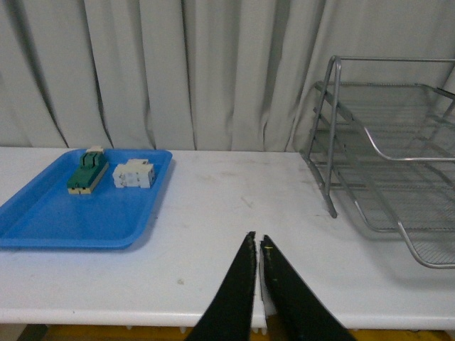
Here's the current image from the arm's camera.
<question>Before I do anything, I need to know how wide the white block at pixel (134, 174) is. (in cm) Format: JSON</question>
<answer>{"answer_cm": 8.6}</answer>
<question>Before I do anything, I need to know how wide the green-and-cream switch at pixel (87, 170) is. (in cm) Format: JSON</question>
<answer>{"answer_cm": 5.6}</answer>
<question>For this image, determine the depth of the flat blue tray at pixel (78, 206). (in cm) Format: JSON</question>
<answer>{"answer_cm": 53.9}</answer>
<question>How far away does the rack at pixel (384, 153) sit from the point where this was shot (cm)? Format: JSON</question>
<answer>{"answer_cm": 39.4}</answer>
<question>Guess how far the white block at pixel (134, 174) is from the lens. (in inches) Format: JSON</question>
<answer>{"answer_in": 22.7}</answer>
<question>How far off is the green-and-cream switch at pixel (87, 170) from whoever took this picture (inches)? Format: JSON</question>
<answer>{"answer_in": 23.7}</answer>
